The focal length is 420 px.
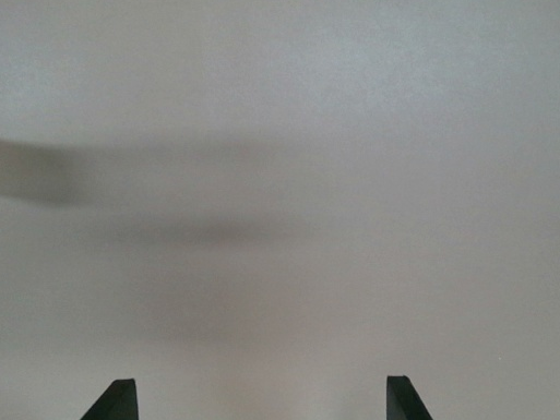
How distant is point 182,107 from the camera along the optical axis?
547 millimetres

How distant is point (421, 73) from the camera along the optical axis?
526 millimetres

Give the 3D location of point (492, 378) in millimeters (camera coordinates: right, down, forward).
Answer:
(332, 262, 633)

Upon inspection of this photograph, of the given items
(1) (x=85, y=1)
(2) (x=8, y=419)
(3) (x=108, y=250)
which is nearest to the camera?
(1) (x=85, y=1)

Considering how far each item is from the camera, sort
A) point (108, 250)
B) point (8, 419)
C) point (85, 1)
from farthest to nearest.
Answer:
1. point (8, 419)
2. point (108, 250)
3. point (85, 1)

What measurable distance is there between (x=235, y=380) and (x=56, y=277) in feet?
1.01

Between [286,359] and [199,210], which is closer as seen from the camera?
[199,210]

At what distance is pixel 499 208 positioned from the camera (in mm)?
565

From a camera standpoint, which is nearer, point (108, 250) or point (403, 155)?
point (403, 155)

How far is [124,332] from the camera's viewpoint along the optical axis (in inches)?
24.95

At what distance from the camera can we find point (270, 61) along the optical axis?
0.53 m

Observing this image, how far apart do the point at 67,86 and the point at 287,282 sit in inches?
15.20

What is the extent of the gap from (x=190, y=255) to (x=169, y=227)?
4.9 cm

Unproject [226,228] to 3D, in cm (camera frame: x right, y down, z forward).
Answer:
(-7.3, 2.6, 58.6)

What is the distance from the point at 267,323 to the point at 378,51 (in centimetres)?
40.1

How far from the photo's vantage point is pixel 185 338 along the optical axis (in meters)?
0.63

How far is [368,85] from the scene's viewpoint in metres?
0.53

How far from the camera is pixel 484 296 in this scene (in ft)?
1.96

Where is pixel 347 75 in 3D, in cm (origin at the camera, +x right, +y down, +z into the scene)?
(8.4, -16.6, 53.0)

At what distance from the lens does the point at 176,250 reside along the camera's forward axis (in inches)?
23.50

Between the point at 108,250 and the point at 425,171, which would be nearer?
the point at 425,171

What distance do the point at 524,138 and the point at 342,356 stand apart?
0.40 metres

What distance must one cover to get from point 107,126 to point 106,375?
0.39 m
